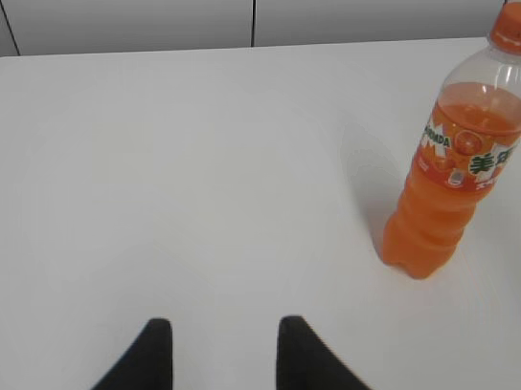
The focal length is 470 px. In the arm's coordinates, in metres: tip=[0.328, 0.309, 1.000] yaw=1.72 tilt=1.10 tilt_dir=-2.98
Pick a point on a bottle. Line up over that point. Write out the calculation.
Bottle: at (448, 182)
Going straight down, the gripper lands: below the image
Error right in the image ~ 0.161 m
Error up in the image ~ 0.192 m
Image right, in the arm's axes = (cos(yaw), sin(yaw)) = (cos(1.72), sin(1.72)) = (-0.149, 0.989)
Image up, in the arm's axes = (-sin(yaw), cos(yaw)) = (-0.989, -0.149)
Move = error right * image right + error up * image up = 0.161 * (-0.149, 0.989) + 0.192 * (-0.989, -0.149) = (-0.214, 0.131) m
Target = tip + move = (0.328, 0.309) + (-0.214, 0.131) = (0.114, 0.440) m
Length of the move = sqrt((-0.214)**2 + 0.131**2) = 0.251 m
Lined up already (within 0.02 m)? 0.251 >= 0.02, so no
